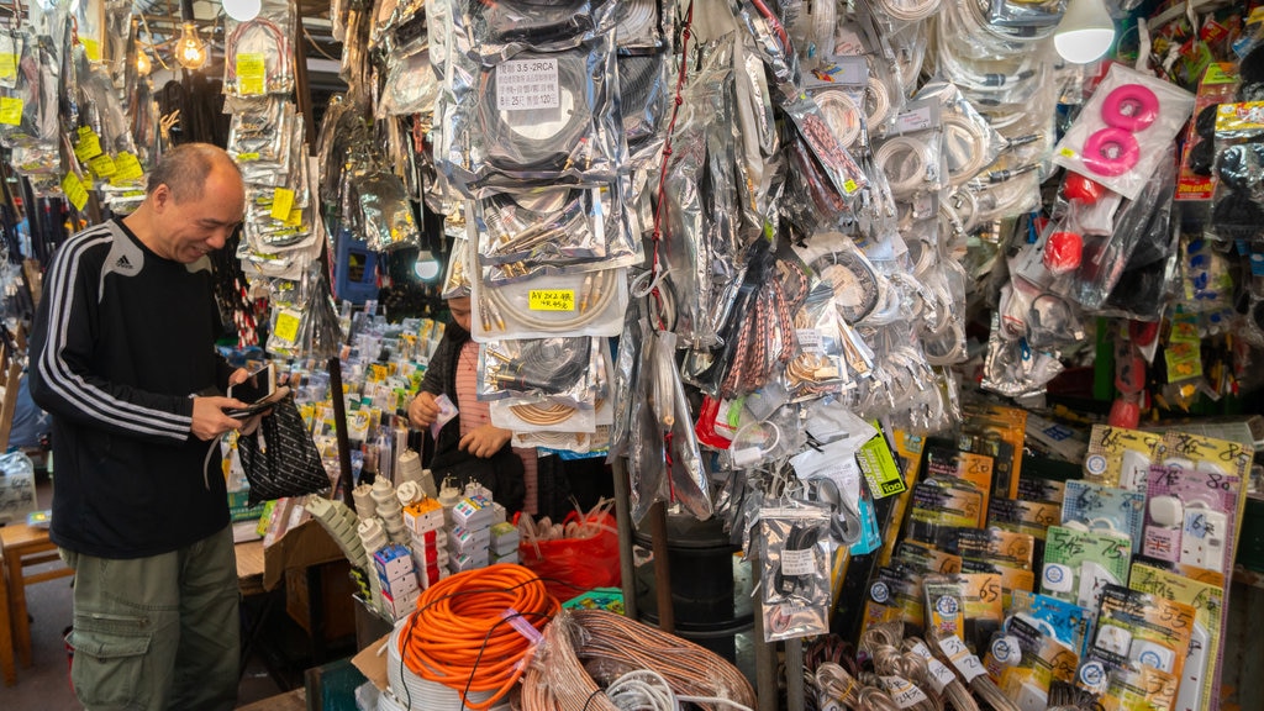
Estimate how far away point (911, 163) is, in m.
1.764
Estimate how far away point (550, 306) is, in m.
1.367
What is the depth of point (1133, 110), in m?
2.328
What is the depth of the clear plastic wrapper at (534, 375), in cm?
137.8
